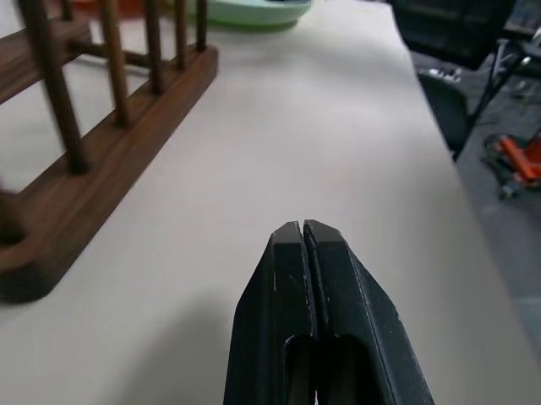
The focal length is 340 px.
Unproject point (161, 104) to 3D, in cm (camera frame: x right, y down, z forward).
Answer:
(-6.1, -5.5, 18.4)

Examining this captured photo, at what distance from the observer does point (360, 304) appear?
63 mm

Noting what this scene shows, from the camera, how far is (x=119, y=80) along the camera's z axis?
0.14 meters

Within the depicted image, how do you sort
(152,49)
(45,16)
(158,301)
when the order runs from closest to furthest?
(45,16) < (158,301) < (152,49)

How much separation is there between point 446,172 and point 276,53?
7.64 inches

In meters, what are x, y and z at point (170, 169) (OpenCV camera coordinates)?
(-0.053, -0.018, 0.174)

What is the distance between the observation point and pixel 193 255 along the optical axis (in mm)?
137

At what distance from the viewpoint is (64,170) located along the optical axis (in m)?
0.13

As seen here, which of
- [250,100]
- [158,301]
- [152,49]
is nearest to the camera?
[158,301]

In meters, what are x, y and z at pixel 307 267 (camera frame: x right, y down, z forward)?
(0.008, 0.014, 0.073)

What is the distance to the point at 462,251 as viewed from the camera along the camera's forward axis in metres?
0.17

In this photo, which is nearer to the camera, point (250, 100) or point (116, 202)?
point (116, 202)

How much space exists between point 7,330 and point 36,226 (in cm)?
3.4

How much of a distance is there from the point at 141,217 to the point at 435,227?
147mm

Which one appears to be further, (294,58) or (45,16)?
(294,58)

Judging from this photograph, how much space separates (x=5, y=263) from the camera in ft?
0.33

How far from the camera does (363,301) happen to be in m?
0.06

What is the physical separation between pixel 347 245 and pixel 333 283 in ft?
0.05

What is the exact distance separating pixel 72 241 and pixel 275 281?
90 mm

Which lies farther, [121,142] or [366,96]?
[366,96]

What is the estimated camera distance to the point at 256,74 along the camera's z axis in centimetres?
27.7

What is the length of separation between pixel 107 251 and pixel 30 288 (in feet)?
0.10

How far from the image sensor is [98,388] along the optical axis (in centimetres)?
9.6
